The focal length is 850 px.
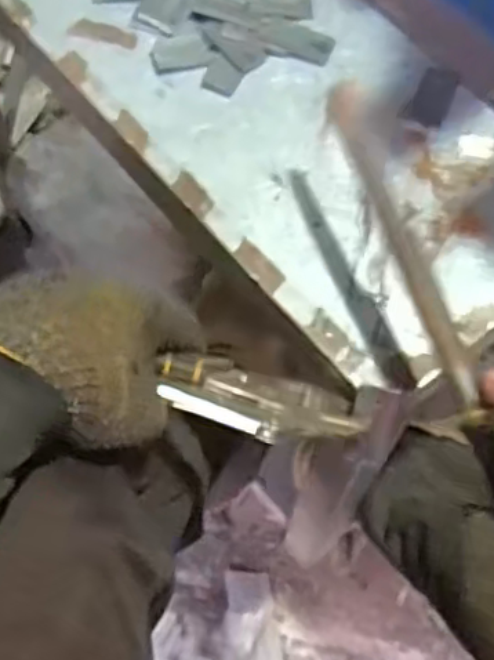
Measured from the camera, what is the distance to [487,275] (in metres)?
0.522

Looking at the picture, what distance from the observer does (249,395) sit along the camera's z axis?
1.542ft

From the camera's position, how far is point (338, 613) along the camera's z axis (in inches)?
37.15

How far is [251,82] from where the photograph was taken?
0.582 meters

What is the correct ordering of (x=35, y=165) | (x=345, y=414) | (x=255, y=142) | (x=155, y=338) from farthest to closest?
(x=35, y=165), (x=255, y=142), (x=345, y=414), (x=155, y=338)

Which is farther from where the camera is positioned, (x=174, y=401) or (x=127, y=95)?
(x=127, y=95)

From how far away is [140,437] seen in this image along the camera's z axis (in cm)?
41.8

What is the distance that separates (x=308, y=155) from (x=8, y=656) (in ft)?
1.149

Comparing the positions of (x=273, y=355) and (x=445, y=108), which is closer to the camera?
(x=445, y=108)

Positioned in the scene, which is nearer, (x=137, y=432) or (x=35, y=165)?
(x=137, y=432)

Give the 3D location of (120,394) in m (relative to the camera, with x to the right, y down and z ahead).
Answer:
(-0.060, 0.030, 0.400)

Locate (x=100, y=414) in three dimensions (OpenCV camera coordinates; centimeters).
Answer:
(-6.8, 3.9, 39.0)

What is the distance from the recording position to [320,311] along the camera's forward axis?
1.665 ft

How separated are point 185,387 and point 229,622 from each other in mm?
541

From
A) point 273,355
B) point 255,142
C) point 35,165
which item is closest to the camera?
point 255,142

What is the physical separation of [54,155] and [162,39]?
45.3cm

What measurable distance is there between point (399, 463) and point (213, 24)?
1.253ft

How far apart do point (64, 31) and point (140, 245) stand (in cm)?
40.0

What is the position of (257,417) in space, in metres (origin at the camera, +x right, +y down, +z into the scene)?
(0.005, 0.047, 0.454)

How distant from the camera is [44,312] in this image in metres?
0.385

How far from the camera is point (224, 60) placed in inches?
23.08

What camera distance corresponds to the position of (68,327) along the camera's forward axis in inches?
15.22

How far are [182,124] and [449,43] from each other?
193mm
